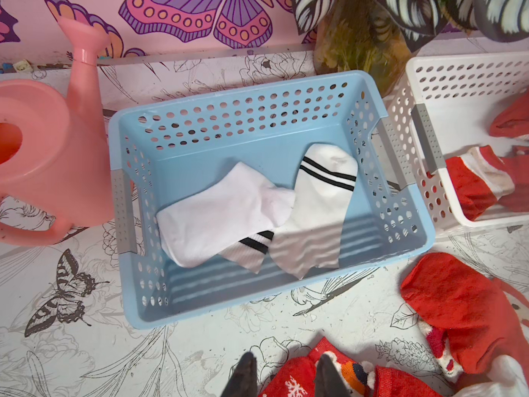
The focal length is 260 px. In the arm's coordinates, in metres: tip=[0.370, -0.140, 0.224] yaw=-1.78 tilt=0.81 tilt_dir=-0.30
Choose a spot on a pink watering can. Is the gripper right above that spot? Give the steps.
Pink watering can: pixel (25, 141)
Going straight down, the gripper lands at: (270, 335)
Error right in the picture ≈ -0.208 m
Error up in the picture ≈ 0.146 m
Picture right, in the arm's axes = (cos(yaw), sin(yaw)) = (cos(-1.78), sin(-1.78)) = (-0.208, -0.978)
Picture up, in the arm's axes = (-sin(yaw), cos(yaw)) = (0.978, -0.208)
Move = error right × picture right + error up × picture up = -0.208 × (-0.208, -0.978) + 0.146 × (0.978, -0.208) = (0.186, 0.173) m
New position = tip + move = (0.370, -0.140) + (0.186, 0.173) = (0.556, 0.033) m
Distance to move = √(0.186² + 0.173²) = 0.254 m
Lined up (within 0.02 m)? 0.254 ≥ 0.02, so no
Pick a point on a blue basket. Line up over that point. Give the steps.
Blue basket: pixel (179, 141)
Going straight down, the gripper lands at: (270, 335)
Error right in the picture ≈ -0.119 m
Error up in the picture ≈ 0.216 m
Picture right, in the arm's axes = (cos(yaw), sin(yaw)) = (cos(-1.78), sin(-1.78)) = (-0.208, -0.978)
Picture up, in the arm's axes = (-sin(yaw), cos(yaw)) = (0.978, -0.208)
Move = error right × picture right + error up × picture up = -0.119 × (-0.208, -0.978) + 0.216 × (0.978, -0.208) = (0.236, 0.071) m
New position = tip + move = (0.370, -0.140) + (0.236, 0.071) = (0.606, -0.069) m
Distance to move = √(0.236² + 0.071²) = 0.246 m
Already lined up (within 0.02 m)? 0.246 ≥ 0.02, so no
